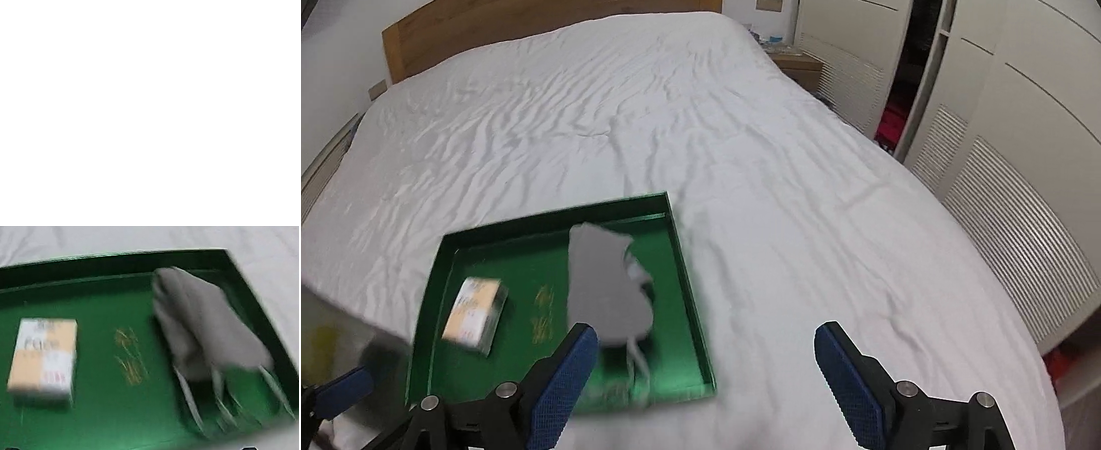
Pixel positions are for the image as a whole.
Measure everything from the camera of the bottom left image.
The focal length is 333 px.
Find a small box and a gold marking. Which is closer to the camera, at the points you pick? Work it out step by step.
Small box: at (44, 364), depth ≈ 25.4 cm
Gold marking: at (131, 357), depth ≈ 29.3 cm
Comparison: 25.4 < 29.3
Closer: small box
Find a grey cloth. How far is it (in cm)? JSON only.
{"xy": [206, 322], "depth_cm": 27.0}
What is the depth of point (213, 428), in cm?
25.9
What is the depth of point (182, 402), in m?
0.27
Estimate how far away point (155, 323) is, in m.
0.32
